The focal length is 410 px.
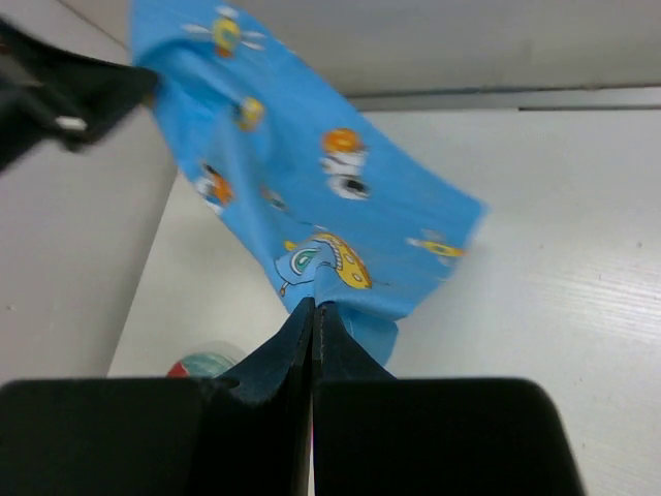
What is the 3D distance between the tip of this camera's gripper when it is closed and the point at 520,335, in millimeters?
349

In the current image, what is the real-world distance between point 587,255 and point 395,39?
0.321 metres

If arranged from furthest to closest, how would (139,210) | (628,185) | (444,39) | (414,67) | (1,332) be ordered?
1. (139,210)
2. (1,332)
3. (414,67)
4. (444,39)
5. (628,185)

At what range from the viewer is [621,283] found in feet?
1.291

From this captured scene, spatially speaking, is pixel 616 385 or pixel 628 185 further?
pixel 628 185

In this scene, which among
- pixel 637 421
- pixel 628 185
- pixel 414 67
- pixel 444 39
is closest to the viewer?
pixel 637 421

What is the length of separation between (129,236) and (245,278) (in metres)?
0.284

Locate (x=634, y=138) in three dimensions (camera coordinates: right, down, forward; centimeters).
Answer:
(31.8, -11.8, 42.4)

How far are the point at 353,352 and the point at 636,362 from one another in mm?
401

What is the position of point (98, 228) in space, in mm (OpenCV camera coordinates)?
(-412, -39, 714)

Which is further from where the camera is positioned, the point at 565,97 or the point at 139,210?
the point at 139,210

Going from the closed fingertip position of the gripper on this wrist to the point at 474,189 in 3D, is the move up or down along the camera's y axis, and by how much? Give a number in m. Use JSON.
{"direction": "up", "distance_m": 0.094}

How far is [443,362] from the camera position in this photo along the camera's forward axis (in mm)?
457

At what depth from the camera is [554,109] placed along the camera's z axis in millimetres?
476

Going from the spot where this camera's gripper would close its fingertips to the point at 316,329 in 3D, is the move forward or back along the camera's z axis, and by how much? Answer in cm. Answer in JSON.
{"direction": "back", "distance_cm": 4.0}

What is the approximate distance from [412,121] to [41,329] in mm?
675

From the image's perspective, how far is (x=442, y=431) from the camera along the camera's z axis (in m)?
0.031

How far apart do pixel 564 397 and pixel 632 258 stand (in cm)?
15.1

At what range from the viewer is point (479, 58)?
468mm

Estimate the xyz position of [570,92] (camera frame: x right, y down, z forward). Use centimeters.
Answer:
(27.8, -18.5, 47.1)

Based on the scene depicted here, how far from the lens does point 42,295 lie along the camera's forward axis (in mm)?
659

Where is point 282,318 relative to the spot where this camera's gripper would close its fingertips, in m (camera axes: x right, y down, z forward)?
(-0.066, 0.077, 0.433)

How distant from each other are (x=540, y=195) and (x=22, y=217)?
2.384ft

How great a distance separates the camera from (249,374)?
78mm

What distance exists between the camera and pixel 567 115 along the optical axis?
1.527 ft

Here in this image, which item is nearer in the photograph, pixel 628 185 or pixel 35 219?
pixel 628 185

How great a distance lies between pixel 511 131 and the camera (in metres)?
0.492
